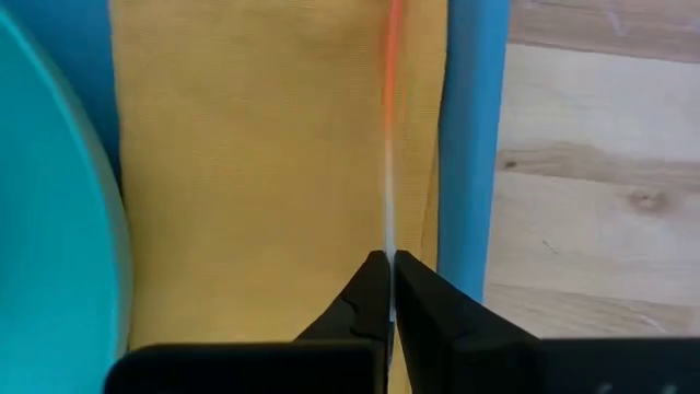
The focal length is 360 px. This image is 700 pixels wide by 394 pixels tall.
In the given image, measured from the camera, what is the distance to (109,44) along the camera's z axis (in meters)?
0.12

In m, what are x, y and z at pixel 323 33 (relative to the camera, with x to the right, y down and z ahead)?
(-0.010, -0.056, 0.119)

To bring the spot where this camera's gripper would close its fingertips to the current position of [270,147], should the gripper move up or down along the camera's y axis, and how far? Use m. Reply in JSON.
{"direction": "up", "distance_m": 0.038}

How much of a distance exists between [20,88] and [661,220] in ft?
0.76

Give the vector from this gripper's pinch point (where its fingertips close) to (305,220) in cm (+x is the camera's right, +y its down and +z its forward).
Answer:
(-2.7, -1.2, 2.0)

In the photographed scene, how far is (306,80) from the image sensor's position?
0.401 feet

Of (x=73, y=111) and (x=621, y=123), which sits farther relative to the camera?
(x=621, y=123)

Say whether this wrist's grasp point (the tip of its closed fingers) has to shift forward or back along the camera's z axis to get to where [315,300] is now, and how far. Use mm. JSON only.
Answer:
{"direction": "forward", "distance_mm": 24}

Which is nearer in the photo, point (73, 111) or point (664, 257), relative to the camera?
point (73, 111)

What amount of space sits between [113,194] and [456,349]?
0.11 metres

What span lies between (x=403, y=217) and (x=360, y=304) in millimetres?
60

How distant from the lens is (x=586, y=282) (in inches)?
5.62

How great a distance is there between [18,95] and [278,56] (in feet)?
0.27

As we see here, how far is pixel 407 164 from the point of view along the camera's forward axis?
4.88 inches

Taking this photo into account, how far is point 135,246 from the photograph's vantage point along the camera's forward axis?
5.19 inches

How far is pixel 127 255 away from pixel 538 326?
159 millimetres

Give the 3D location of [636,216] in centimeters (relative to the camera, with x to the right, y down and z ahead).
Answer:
(11.2, 0.6, 13.8)

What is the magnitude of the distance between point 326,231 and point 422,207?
0.04 meters

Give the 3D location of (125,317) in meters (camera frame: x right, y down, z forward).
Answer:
(-0.075, 0.038, 0.115)

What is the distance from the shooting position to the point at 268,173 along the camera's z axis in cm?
12.8

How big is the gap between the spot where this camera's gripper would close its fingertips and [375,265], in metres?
0.02

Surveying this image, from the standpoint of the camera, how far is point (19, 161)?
11.9cm

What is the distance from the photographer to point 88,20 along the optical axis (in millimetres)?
126

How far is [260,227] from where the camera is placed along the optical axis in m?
0.13
